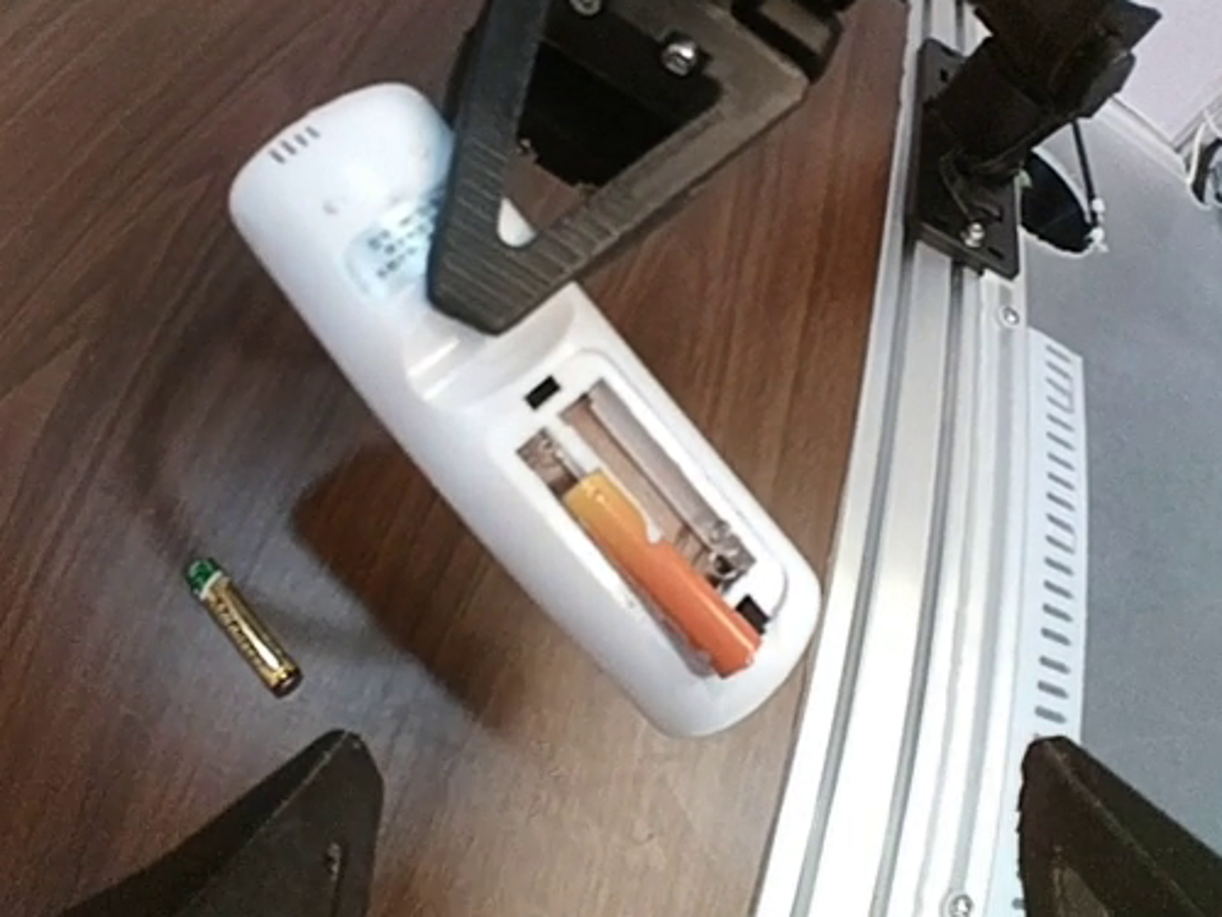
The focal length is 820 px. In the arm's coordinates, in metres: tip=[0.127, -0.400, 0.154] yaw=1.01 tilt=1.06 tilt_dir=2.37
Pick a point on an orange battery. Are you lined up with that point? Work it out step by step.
Orange battery: pixel (712, 627)
Where the gripper would land if it went straight down: (513, 819)
Gap right in the image ~ 0.012 m
Gap up in the image ~ 0.030 m
Image right, in the arm's axes = (cos(yaw), sin(yaw)) = (cos(1.01), sin(1.01)) = (0.532, 0.847)
Image up, in the arm's axes = (-sin(yaw), cos(yaw)) = (-0.847, 0.532)
Move = gap right * image right + gap up * image up = 0.012 * (0.532, 0.847) + 0.030 * (-0.847, 0.532) = (-0.019, 0.026) m
Target = tip + move = (0.127, -0.400) + (-0.019, 0.026) = (0.108, -0.374) m
Length of the move = sqrt((-0.019)**2 + 0.026**2) = 0.032 m
Lined up (within 0.02 m)? 0.032 >= 0.02, so no
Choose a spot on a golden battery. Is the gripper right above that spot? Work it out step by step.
Golden battery: pixel (213, 590)
Where the gripper would land if it went straight down: (513, 819)
Gap right in the image ~ -0.094 m
Gap up in the image ~ 0.050 m
Image right, in the arm's axes = (cos(yaw), sin(yaw)) = (cos(1.01), sin(1.01)) = (0.532, 0.847)
Image up, in the arm's axes = (-sin(yaw), cos(yaw)) = (-0.847, 0.532)
Move = gap right * image right + gap up * image up = -0.094 * (0.532, 0.847) + 0.050 * (-0.847, 0.532) = (-0.092, -0.053) m
Target = tip + move = (0.127, -0.400) + (-0.092, -0.053) = (0.035, -0.453) m
Length of the move = sqrt((-0.092)**2 + (-0.053)**2) = 0.106 m
Lined up (within 0.02 m)? 0.106 >= 0.02, so no
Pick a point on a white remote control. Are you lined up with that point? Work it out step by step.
White remote control: pixel (538, 426)
Where the gripper would land if it went straight down: (513, 819)
Gap right in the image ~ -0.021 m (measured parallel to the ground, though from here the point appears right of the landing spot)
Gap up in the image ~ 0.060 m
Image right, in the arm's axes = (cos(yaw), sin(yaw)) = (cos(1.01), sin(1.01)) = (0.532, 0.847)
Image up, in the arm's axes = (-sin(yaw), cos(yaw)) = (-0.847, 0.532)
Move = gap right * image right + gap up * image up = -0.021 * (0.532, 0.847) + 0.060 * (-0.847, 0.532) = (-0.062, 0.014) m
Target = tip + move = (0.127, -0.400) + (-0.062, 0.014) = (0.065, -0.386) m
Length of the move = sqrt((-0.062)**2 + 0.014**2) = 0.064 m
Lined up (within 0.02 m)? 0.064 >= 0.02, so no
